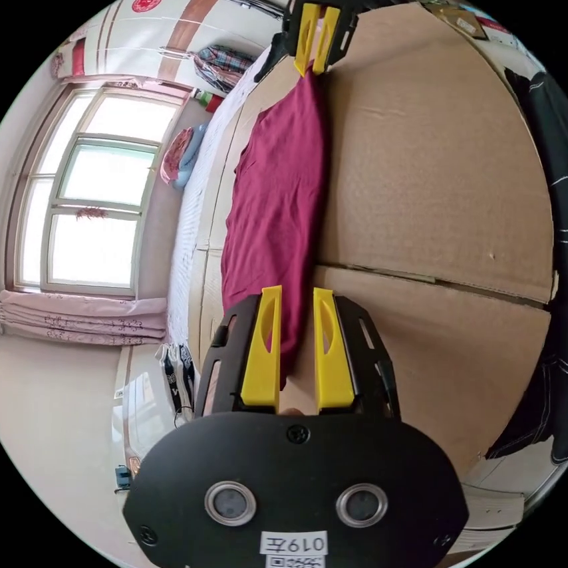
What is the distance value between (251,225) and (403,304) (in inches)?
17.26

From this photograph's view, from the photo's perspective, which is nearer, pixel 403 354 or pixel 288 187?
pixel 403 354

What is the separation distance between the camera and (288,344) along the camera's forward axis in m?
0.38

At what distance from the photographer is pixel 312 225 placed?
1.160ft

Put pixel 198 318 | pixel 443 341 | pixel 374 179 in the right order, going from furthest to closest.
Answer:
pixel 198 318 > pixel 374 179 > pixel 443 341

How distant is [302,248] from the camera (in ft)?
1.20

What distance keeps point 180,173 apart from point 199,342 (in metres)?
3.12

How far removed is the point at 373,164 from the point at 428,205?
0.12 meters

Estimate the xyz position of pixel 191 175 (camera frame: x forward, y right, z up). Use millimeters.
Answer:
(2758, -1640, 1901)

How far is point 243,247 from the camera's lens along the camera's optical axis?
55.9 centimetres

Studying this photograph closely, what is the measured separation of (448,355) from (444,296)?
0.08m

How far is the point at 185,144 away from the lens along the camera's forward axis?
256.4 cm

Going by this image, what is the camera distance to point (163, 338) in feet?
11.20

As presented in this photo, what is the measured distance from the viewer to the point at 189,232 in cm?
196.9

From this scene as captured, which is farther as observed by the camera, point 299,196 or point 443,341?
point 299,196

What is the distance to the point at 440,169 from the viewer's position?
17.6 cm

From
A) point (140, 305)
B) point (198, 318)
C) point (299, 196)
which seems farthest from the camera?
point (140, 305)

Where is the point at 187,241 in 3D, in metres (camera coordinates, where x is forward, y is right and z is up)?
(2.050, -1.158, 0.514)

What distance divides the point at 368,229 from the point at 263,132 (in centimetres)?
50.4

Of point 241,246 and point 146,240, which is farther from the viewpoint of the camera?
point 146,240

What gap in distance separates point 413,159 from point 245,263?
472 mm

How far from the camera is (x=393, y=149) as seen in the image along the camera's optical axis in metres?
0.23

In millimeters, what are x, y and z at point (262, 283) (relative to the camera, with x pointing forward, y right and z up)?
(460, -53, 3)
